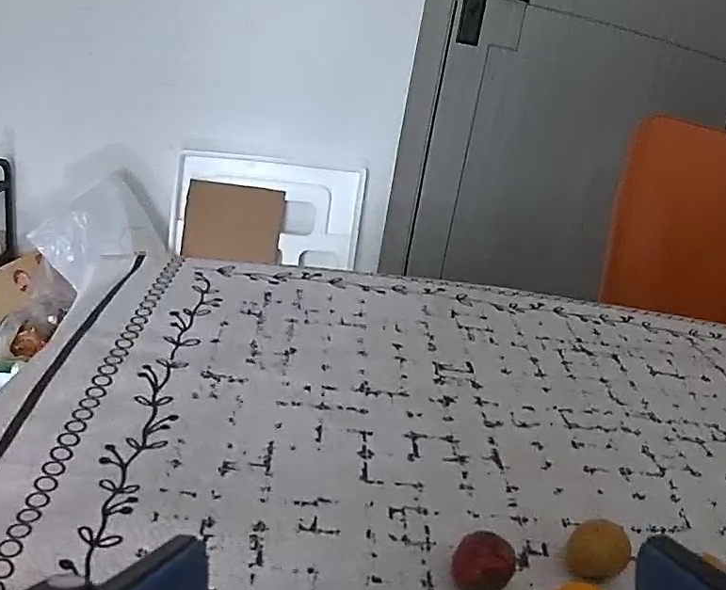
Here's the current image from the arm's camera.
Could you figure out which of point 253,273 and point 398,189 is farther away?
point 398,189
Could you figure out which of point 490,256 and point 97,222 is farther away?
point 490,256
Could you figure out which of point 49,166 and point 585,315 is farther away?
point 49,166
